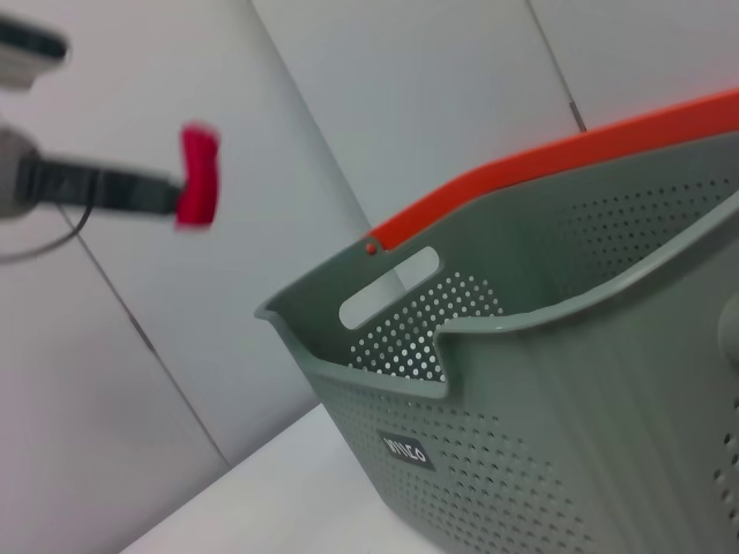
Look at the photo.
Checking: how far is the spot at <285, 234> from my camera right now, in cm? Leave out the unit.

85.4

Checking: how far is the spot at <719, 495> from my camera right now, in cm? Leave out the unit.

28.3

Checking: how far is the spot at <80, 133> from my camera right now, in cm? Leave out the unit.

75.5

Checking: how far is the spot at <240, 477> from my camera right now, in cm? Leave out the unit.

78.1

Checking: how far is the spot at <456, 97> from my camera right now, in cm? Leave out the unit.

63.1

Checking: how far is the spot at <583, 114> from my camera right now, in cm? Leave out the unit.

53.0

